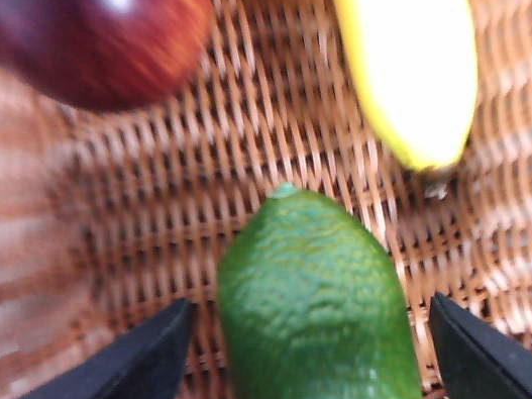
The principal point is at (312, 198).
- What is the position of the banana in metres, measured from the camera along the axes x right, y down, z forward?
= [0.027, -0.043, 0.132]
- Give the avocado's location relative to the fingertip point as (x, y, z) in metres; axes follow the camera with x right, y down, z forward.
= [0.000, 0.000, -0.020]
